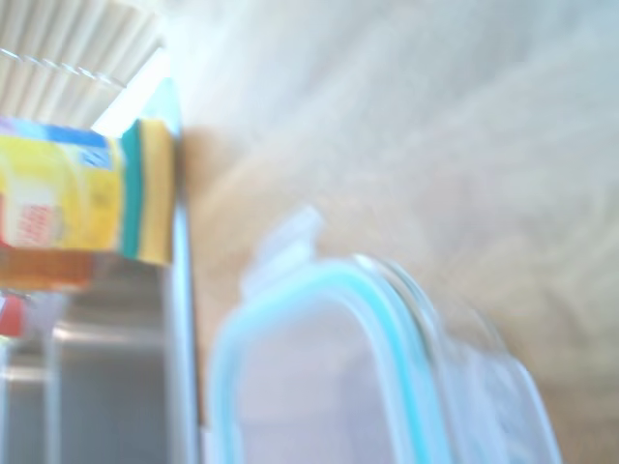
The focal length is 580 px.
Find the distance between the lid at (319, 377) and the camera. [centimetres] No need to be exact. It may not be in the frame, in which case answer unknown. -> around 29cm
